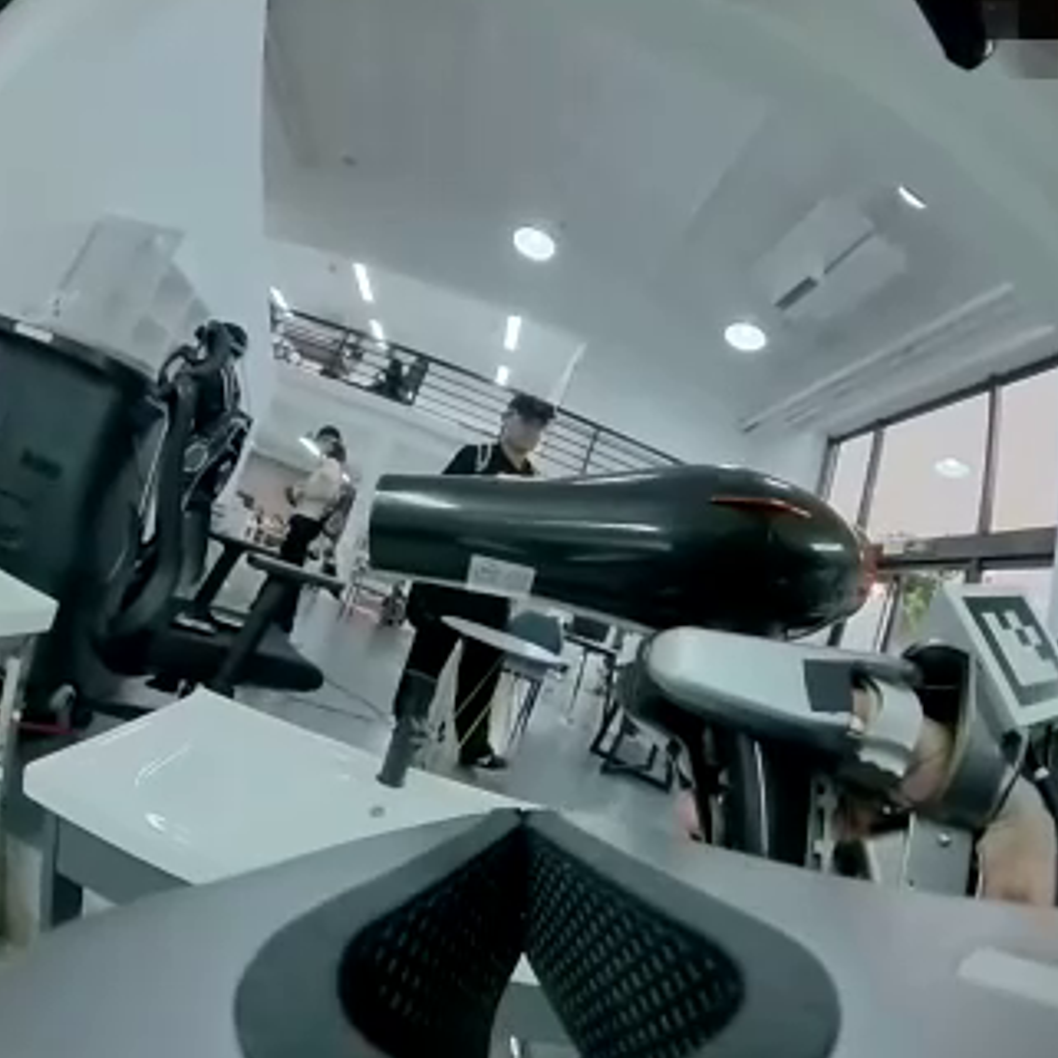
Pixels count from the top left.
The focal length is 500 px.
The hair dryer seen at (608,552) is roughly 0.062m across.
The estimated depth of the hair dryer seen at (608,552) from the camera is 0.193m.
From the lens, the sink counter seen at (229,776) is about 0.555m away.
